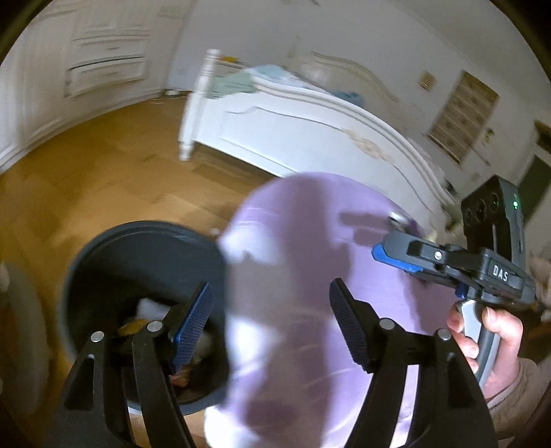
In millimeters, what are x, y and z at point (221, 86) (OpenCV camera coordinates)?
(-235, -681, 818)

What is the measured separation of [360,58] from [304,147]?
199.9cm

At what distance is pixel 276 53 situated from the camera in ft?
6.25

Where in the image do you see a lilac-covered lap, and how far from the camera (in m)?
[310, 276], 0.209 m

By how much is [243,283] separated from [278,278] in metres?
0.03

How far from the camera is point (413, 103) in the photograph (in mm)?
1801

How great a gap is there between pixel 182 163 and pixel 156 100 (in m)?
1.28

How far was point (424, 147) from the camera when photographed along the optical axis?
2.00 m

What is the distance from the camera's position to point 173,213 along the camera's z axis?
814 mm

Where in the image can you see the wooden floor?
[86,172]

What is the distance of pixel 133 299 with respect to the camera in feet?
1.11

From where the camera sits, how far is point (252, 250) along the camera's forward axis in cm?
19.9

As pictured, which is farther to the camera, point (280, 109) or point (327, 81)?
point (327, 81)

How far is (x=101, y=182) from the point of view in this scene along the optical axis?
0.74 m

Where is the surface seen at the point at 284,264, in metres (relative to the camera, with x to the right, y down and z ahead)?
(0.013, 0.033, 0.203)

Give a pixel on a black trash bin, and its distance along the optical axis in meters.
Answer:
[103,262], 0.234 meters

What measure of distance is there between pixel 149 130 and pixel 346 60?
2.24 metres

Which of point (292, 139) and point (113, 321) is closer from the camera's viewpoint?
point (113, 321)

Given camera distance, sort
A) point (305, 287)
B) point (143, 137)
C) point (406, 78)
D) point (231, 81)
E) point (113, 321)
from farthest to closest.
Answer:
1. point (406, 78)
2. point (143, 137)
3. point (231, 81)
4. point (113, 321)
5. point (305, 287)

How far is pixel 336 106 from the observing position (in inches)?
30.10
